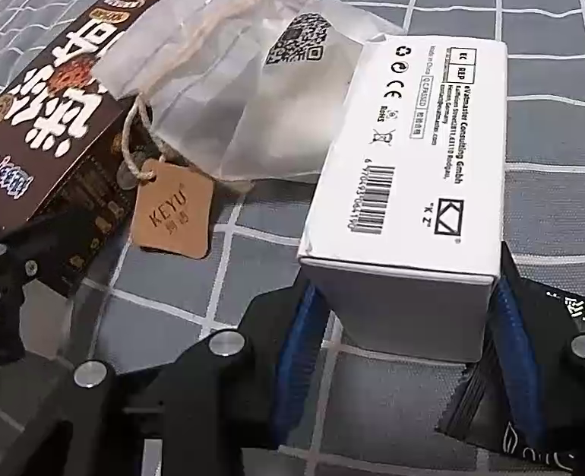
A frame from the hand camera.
Could you estimate how far pixel (401, 299) is from the camera? No need to be exact. 96 millimetres
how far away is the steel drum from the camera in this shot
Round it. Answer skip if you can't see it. skip
At which pixel can you see the tan tag, and how far away, in millimeters? Answer skip if you can't see it. (172, 214), 180 millimetres
i need the depth for pixel (230, 287)
No need to be exact. 174 millimetres
How big is the depth gap between pixel (169, 354) and the white box @ (417, 170)? No need to be exact. Answer skip if you can't see it. 72 millimetres
